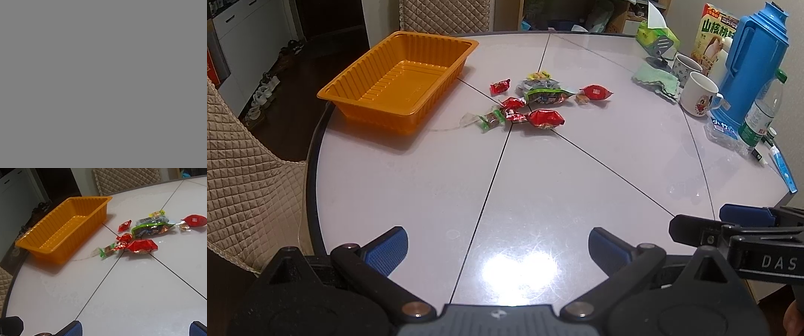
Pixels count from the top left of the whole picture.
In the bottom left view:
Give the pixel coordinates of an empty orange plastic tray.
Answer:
[67,229]

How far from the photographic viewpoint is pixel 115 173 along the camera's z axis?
51.37 inches

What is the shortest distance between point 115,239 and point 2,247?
2.20 meters

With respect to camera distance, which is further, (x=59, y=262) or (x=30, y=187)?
(x=30, y=187)

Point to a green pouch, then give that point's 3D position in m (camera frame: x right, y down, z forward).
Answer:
[150, 229], at (0.113, -0.056, 0.484)

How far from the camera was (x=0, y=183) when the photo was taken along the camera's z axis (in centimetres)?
238.6

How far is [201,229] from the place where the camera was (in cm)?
45.6

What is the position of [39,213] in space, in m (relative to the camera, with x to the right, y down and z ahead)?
(-1.013, -0.617, 3.029)

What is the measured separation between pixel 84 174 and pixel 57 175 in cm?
178.2

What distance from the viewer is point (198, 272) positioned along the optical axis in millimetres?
363

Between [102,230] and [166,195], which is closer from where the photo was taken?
[102,230]

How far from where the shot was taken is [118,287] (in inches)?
16.13

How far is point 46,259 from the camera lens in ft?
1.88

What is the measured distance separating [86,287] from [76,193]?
300.1cm

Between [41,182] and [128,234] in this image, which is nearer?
[128,234]

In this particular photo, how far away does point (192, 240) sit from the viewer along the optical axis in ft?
1.45

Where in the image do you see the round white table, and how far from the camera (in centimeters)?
[191, 283], 35.1 centimeters

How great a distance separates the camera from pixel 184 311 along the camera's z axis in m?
0.31

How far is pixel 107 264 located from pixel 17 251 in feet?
7.02

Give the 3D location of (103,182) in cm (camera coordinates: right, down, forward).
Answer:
(-1.2, -48.3, 134.8)
